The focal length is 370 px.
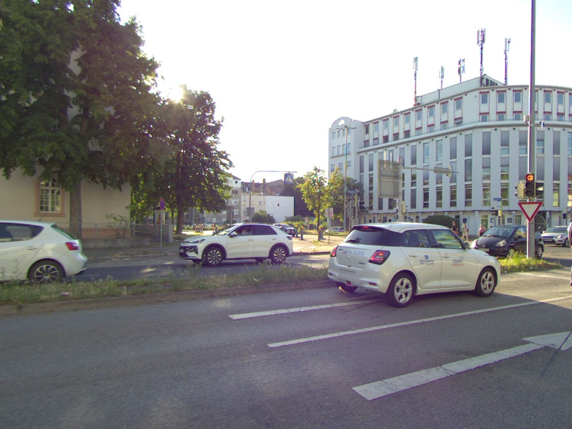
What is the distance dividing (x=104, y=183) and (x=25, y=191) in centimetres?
449

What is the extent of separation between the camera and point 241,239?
13430 millimetres

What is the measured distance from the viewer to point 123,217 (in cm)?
2399

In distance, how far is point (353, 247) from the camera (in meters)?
6.90

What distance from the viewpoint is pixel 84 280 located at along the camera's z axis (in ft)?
26.4

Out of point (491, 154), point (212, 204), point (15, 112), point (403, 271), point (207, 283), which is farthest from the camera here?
point (491, 154)

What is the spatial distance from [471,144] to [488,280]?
53037 millimetres

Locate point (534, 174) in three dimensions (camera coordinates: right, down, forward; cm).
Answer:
(3573, -547, 5235)

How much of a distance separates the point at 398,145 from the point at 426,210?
1219cm

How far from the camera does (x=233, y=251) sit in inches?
519

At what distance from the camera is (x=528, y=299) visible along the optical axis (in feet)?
23.6

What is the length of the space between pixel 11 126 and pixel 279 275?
16.6 meters

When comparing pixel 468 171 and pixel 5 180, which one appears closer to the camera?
pixel 5 180

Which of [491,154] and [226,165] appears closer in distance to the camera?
[226,165]

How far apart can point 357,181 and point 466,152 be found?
1951 centimetres

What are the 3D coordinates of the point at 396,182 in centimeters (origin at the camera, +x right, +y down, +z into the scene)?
(817, -228, 2698)

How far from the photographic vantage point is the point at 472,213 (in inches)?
2164

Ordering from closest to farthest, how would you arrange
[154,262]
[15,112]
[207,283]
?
[207,283] → [154,262] → [15,112]

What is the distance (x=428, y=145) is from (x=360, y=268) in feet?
193

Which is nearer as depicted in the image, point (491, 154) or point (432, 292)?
point (432, 292)

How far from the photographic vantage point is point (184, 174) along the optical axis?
1539 inches

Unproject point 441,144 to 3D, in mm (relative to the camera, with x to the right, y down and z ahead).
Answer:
(24709, -10691, 57998)

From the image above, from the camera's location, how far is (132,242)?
2195cm
